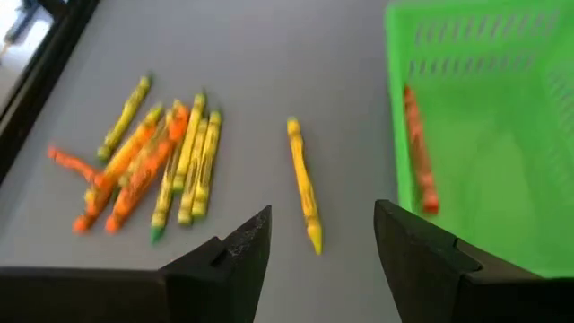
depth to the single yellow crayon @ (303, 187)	181 millimetres
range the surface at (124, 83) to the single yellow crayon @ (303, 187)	204 millimetres
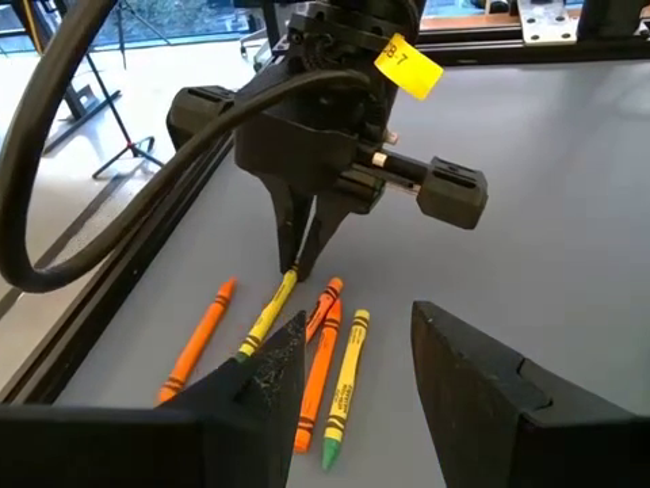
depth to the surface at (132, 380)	245 millimetres
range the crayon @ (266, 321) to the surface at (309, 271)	45 millimetres
